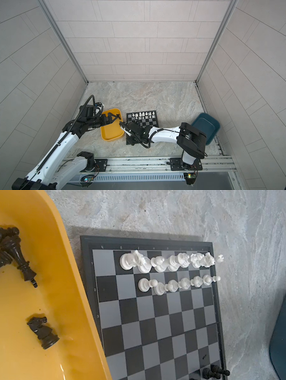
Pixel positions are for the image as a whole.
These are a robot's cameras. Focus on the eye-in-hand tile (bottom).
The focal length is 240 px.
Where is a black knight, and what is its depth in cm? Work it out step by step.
Pixel: (43, 331)
Edge pixels: (34, 316), (52, 345)
Size in the image = √((52 − 34)² + (345 − 316)²) = 34 px
Real size ≈ 3.2 cm
Depth = focal length × real size ÷ size in the image = 240 × 3.2 ÷ 34 = 22.6 cm
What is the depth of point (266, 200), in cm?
59.3
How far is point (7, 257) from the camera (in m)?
0.217
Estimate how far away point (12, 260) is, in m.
0.231
